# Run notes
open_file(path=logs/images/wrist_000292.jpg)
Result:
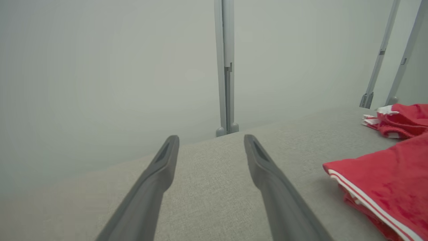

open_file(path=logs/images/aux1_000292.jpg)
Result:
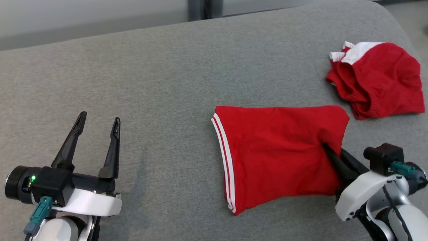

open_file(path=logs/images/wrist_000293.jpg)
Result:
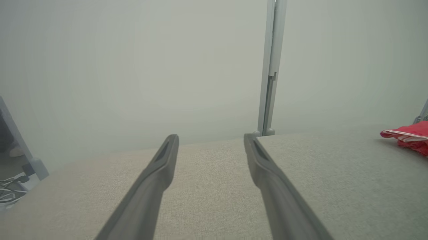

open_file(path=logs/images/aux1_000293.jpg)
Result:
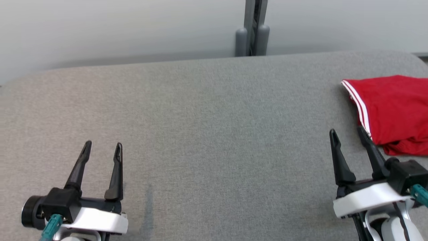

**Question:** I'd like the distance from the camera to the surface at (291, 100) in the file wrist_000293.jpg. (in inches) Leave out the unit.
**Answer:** 29.5

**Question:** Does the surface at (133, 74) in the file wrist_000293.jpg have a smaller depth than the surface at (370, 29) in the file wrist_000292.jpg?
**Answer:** yes

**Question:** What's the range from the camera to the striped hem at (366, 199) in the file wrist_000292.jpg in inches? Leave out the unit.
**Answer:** 7.1

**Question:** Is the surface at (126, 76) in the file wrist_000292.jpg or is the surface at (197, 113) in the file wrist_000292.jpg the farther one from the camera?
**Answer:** surface at (197, 113) in the file wrist_000292.jpg

